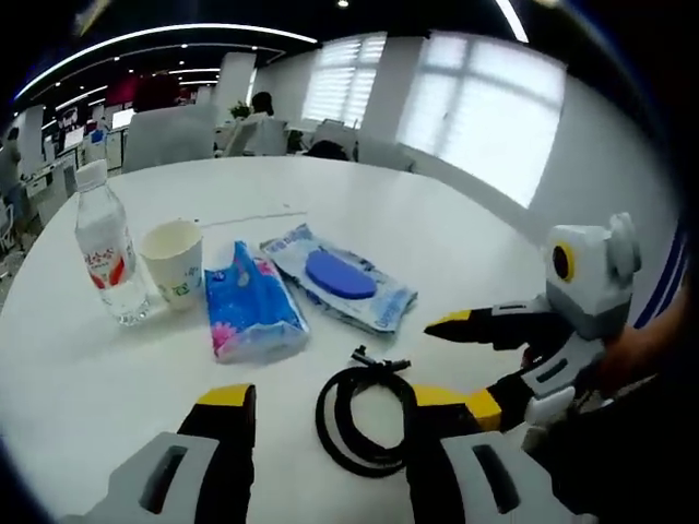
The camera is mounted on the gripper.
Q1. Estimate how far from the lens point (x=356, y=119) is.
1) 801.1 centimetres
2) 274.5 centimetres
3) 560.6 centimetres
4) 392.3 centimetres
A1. 2)

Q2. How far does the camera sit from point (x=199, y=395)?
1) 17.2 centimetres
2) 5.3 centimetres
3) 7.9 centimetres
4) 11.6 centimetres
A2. 1)

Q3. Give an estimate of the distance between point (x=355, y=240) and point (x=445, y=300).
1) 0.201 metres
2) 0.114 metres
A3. 1)

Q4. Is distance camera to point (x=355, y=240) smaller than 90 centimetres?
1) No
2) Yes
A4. 2)

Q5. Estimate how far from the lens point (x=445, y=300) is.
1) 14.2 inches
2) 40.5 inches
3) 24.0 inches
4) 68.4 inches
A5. 1)

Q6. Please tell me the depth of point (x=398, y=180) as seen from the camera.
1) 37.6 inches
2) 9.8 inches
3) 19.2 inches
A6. 1)

